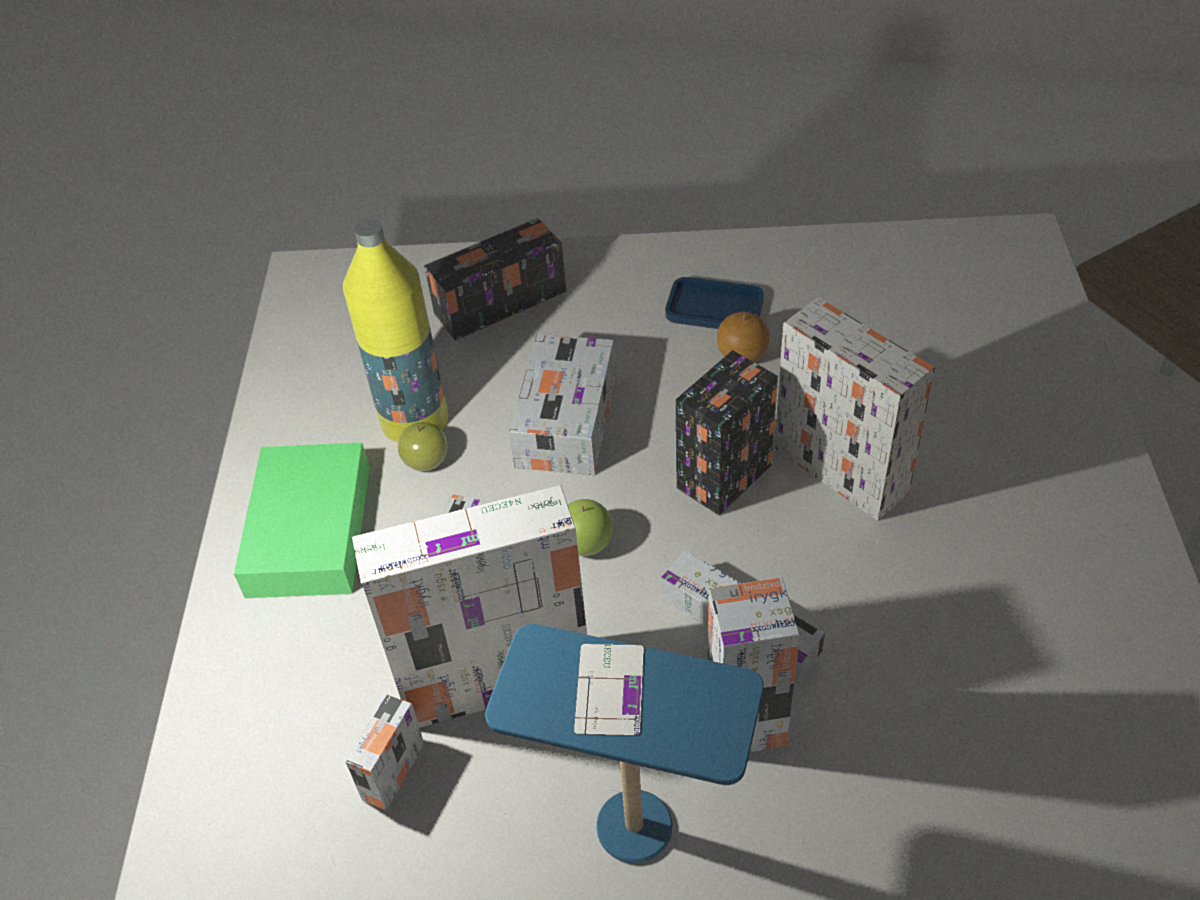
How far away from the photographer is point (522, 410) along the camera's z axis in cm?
153.8

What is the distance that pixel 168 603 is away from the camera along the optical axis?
243.9cm

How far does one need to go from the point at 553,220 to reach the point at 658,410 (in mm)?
1618

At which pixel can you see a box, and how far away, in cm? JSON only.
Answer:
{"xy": [759, 645], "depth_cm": 114.7}

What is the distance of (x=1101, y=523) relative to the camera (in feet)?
4.81

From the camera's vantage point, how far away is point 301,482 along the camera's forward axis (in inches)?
59.30

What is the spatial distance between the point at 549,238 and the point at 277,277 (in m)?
0.41

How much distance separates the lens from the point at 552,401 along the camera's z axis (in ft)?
5.07

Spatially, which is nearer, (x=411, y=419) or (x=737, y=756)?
(x=737, y=756)

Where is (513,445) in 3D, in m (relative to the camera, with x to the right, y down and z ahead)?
(-0.104, -0.005, 1.535)

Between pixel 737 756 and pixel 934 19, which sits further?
pixel 934 19

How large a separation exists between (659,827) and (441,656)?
10.67 inches

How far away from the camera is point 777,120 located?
3.37 meters

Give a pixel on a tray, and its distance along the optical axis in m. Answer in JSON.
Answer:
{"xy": [710, 301], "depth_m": 1.743}

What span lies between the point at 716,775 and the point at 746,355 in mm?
727

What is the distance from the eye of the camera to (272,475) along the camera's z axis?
4.973 ft

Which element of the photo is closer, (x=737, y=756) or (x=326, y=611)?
(x=737, y=756)

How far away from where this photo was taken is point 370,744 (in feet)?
4.05

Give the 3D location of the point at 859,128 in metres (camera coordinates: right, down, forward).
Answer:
(0.678, -0.840, 3.323)
